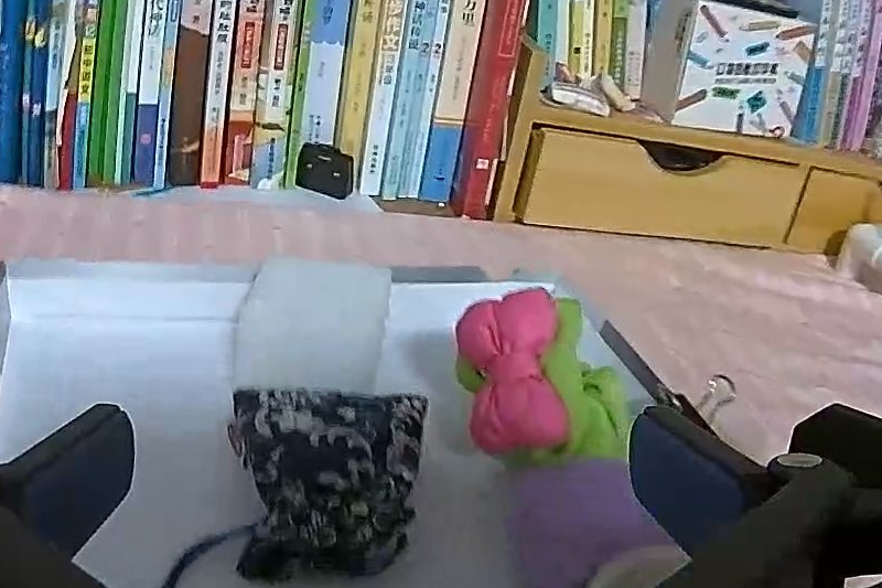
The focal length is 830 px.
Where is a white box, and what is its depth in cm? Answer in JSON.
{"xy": [28, 356], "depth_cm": 34.5}
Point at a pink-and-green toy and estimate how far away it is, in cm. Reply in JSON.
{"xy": [526, 381], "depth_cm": 30.1}
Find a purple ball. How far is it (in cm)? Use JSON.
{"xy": [574, 533], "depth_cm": 27.3}
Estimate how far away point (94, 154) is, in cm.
54.7
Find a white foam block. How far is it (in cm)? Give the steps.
Position in the image: (309, 323)
Endpoints: (236, 320), (384, 333)
Size in the image = √((384 − 236)² + (333 − 320)²) = 149 px
Real size ≈ 6.3 cm
Depth = focal length × real size / size in the image = 830 × 6.3 / 149 = 35.1 cm
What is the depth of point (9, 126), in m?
0.49
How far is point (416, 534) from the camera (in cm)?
28.6
